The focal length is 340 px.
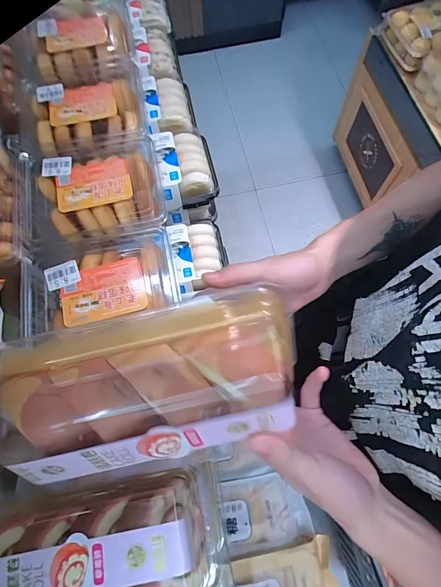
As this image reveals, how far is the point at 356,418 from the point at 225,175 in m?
1.321

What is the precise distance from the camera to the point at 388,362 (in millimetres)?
271

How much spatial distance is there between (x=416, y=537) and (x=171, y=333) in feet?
0.770

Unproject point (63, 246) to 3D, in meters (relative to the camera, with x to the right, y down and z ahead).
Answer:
(-0.201, -0.061, 0.440)

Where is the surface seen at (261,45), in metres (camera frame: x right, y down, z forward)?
(0.197, -1.204, 1.669)

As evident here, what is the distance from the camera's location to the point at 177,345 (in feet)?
0.722

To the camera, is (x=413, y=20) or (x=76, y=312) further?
(x=413, y=20)

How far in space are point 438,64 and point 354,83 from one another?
0.297m

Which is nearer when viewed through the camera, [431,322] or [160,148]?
[431,322]

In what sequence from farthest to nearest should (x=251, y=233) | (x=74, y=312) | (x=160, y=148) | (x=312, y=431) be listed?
(x=251, y=233)
(x=160, y=148)
(x=74, y=312)
(x=312, y=431)

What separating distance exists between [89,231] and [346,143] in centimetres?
130.6

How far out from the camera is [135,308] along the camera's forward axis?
15.86 inches

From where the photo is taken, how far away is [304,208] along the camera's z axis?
5.117ft

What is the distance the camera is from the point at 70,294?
40.9 centimetres

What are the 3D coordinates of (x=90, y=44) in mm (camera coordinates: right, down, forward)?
(-209, -399, 550)

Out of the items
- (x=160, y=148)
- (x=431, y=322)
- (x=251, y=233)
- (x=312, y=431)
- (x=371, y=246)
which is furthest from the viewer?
(x=251, y=233)

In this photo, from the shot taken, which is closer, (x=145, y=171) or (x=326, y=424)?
(x=326, y=424)

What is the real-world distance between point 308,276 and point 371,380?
0.335ft

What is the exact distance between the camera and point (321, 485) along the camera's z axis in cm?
23.4

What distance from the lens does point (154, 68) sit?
0.727m

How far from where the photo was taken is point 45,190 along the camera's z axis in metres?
0.471

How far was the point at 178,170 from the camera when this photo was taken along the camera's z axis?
645 mm

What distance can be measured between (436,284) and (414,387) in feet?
0.253
